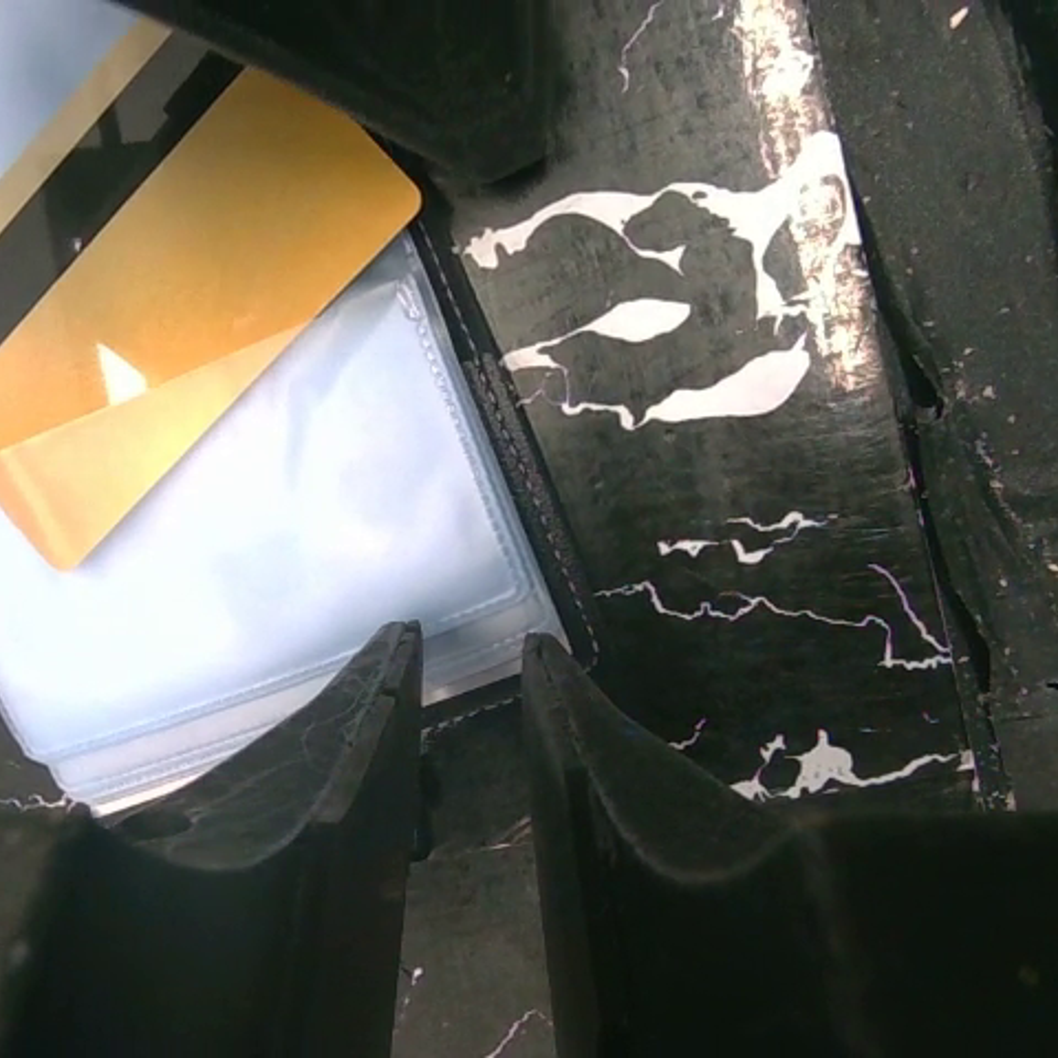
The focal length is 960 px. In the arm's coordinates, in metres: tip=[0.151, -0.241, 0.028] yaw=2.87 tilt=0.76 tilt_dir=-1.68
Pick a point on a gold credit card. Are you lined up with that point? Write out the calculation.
Gold credit card: at (203, 199)
Going straight down, the gripper lands at: (468, 646)
Gap right in the picture ≈ -0.041 m
Gap up in the picture ≈ 0.070 m
Picture right, in the arm's axes = (cos(yaw), sin(yaw)) = (cos(2.87), sin(2.87)) = (-0.963, 0.268)
Picture up, in the arm's axes = (-sin(yaw), cos(yaw)) = (-0.268, -0.963)
Move = gap right × picture right + gap up × picture up = -0.041 × (-0.963, 0.268) + 0.070 × (-0.268, -0.963) = (0.021, -0.078) m
New position = tip + move = (0.151, -0.241) + (0.021, -0.078) = (0.172, -0.319) m
Length of the move = √(0.021² + (-0.078)²) = 0.081 m
Lined up (within 0.02 m)? 0.081 ≥ 0.02, so no
